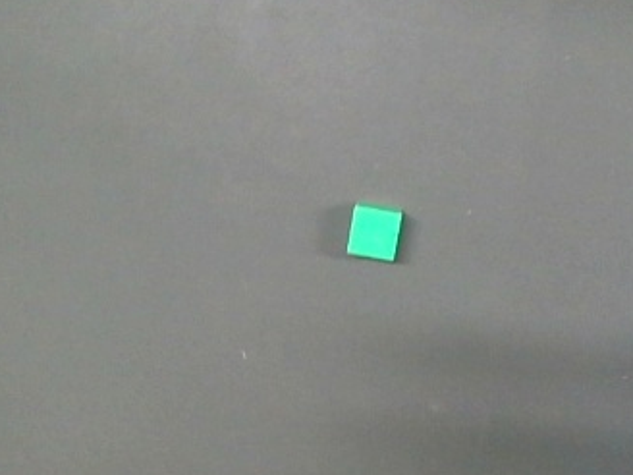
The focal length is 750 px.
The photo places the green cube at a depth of 572 mm.
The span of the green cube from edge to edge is 37 mm.
